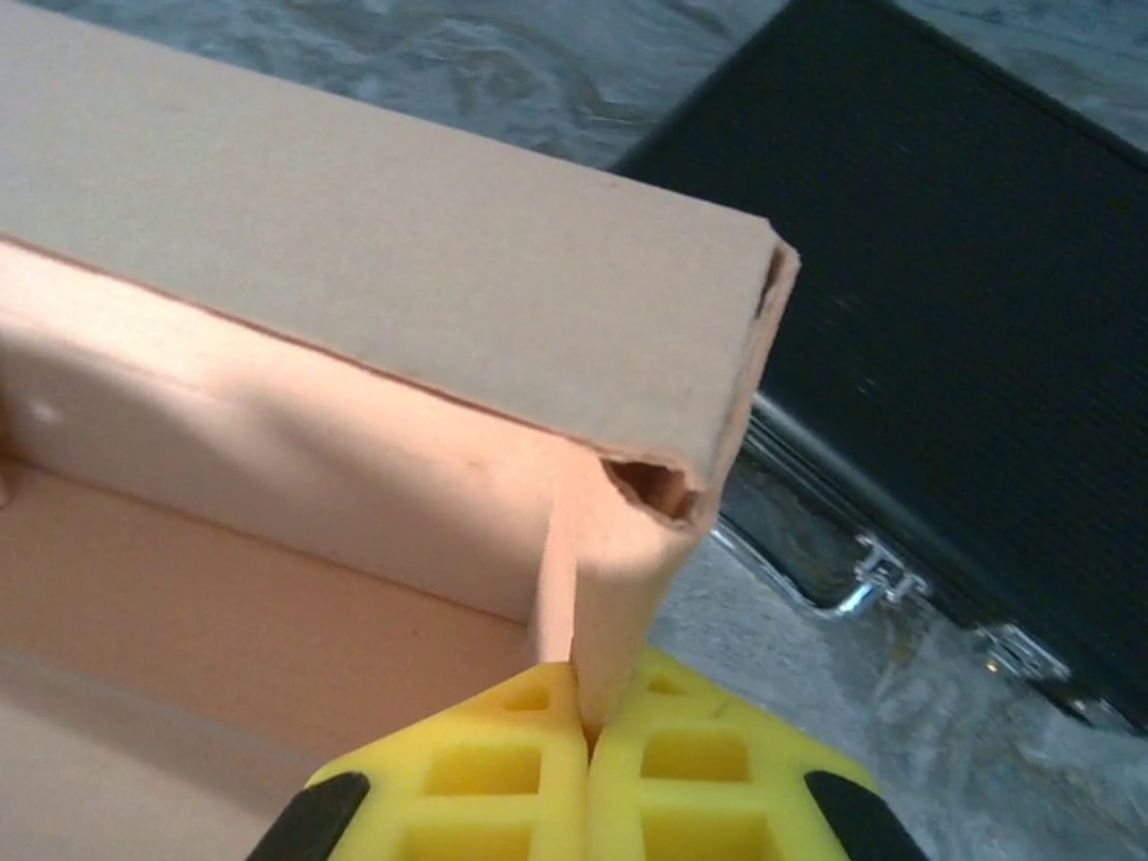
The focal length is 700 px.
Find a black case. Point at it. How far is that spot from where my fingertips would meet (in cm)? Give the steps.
Where the fingertips would meet: at (584, 696), depth ≈ 9.3 cm
Black case: at (955, 393), depth ≈ 26.2 cm
Ahead = object depth - fingertip depth = 26.2 - 9.3 = 16.9 cm
Right of the fingertips ≈ 14.1 cm
Down from the fingertips ≈ -5.0 cm
Total distance = sqrt(ahead^2 + right^2 + down^2) = sqrt(16.9^2 + 14.1^2 + (-5.0)^2) = 22.6 cm
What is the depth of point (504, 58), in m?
0.40
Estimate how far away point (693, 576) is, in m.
0.30
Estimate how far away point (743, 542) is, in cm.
30.1
